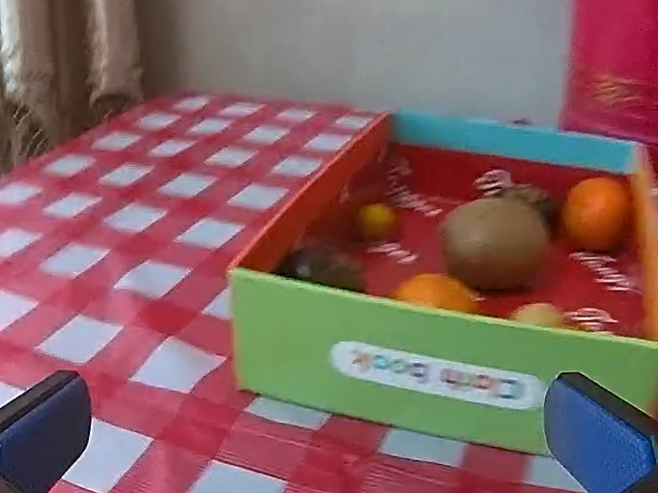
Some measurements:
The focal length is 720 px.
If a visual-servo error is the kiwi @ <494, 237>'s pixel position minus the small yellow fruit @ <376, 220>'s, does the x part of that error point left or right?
right
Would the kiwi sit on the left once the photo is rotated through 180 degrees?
yes
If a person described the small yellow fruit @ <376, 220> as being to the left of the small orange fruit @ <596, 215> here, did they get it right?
yes
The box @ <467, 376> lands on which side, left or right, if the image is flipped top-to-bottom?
right
